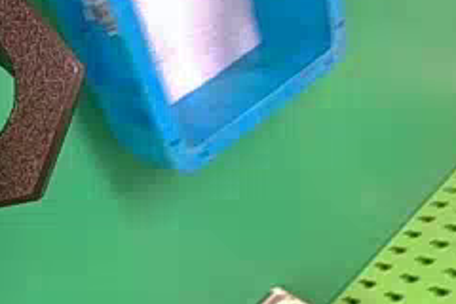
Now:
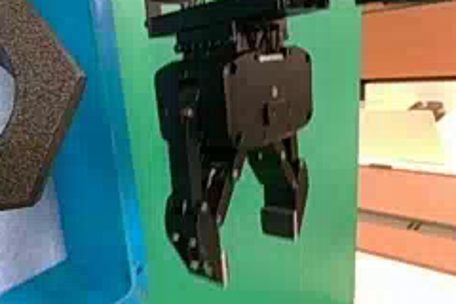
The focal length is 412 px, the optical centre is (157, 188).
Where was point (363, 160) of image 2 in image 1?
out of view
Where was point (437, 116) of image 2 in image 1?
out of view
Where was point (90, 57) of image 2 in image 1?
out of view
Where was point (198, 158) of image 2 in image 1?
out of view
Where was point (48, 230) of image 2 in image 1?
[243, 18]
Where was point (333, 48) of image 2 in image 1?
out of view
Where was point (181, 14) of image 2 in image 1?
out of view
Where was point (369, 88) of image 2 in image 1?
out of view
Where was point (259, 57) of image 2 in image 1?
out of view
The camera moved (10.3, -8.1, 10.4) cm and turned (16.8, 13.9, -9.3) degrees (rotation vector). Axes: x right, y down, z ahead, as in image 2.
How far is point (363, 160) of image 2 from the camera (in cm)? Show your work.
Same point in image 1: out of view, so can't triangulate
Estimated depth ≈ 247.4 cm
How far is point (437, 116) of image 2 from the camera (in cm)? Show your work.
Same point in image 1: out of view, so can't triangulate
Estimated depth ≈ 225.7 cm
